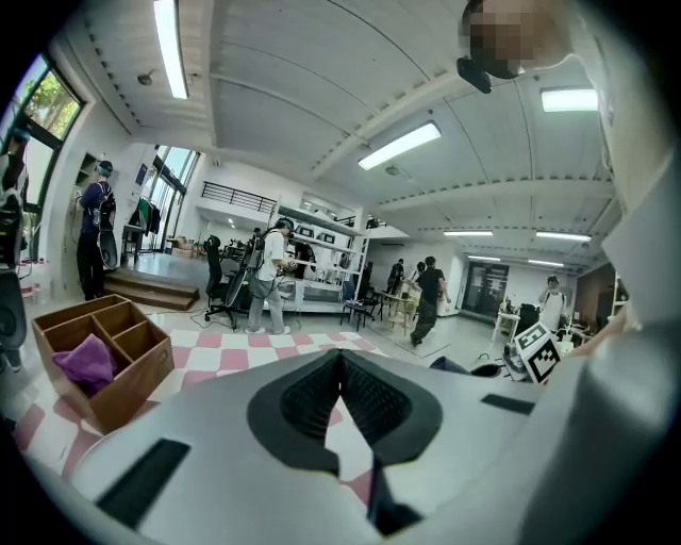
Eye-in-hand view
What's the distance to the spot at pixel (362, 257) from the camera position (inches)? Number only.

149.1

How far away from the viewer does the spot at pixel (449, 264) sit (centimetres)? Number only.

490.6

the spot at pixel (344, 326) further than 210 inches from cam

No

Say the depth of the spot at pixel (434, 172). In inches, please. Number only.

85.9

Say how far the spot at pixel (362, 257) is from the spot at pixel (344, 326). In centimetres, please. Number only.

170.0

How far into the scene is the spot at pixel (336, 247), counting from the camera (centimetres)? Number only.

314.8

